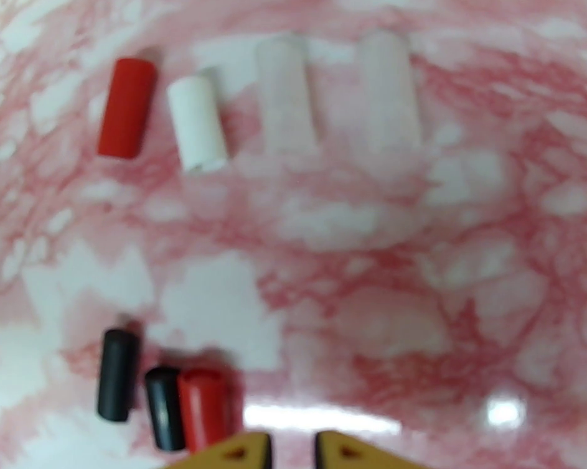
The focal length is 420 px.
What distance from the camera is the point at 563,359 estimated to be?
106 millimetres

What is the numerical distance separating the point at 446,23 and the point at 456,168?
0.161 feet

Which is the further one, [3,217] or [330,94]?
[3,217]

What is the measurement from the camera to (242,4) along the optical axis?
136mm

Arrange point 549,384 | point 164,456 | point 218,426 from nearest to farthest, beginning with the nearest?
1. point 549,384
2. point 218,426
3. point 164,456

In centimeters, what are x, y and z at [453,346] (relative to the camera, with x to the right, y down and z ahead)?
(4.9, 3.4, 11.8)

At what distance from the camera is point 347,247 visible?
0.127 metres

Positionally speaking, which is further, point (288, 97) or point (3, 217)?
point (3, 217)

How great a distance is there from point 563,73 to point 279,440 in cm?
15.9

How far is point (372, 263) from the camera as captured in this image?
0.125 m

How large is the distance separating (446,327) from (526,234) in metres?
0.038

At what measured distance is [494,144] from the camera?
0.113 m

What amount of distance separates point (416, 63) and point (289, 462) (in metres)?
0.144

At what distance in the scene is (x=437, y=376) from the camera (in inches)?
4.69

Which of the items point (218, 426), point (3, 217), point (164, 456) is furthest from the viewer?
point (3, 217)

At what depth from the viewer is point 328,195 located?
0.128 meters

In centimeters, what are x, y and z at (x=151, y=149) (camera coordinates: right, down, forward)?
(-5.3, -3.2, 14.7)

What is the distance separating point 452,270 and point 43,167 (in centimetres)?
17.8

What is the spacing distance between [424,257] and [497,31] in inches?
3.10

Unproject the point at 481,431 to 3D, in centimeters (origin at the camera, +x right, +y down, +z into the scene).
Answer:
(6.2, 6.4, 11.5)

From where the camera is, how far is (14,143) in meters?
0.175

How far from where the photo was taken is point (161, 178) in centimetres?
14.6
